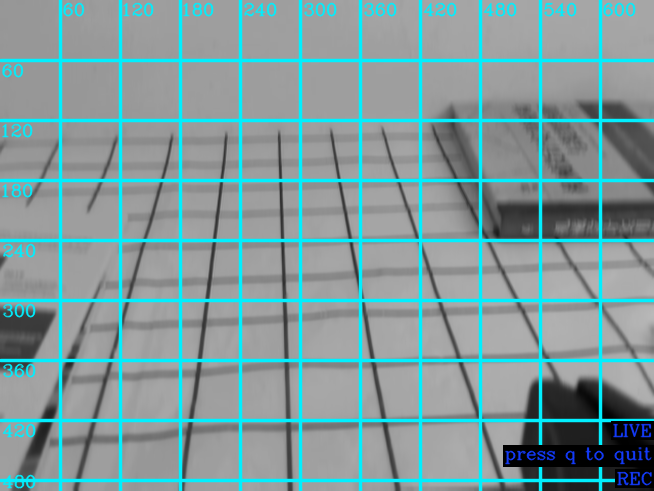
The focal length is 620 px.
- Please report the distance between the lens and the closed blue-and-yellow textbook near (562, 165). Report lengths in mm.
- 483 mm
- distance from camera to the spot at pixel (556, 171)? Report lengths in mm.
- 476 mm
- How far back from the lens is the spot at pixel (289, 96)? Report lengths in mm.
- 558 mm
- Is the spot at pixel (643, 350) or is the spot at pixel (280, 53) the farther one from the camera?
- the spot at pixel (280, 53)
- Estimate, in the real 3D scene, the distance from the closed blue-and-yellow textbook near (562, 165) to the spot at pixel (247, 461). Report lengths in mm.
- 334 mm
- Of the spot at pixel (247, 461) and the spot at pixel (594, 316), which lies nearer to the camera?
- the spot at pixel (247, 461)
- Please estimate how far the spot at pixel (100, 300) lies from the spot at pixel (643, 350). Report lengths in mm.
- 325 mm
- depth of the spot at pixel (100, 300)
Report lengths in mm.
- 389 mm
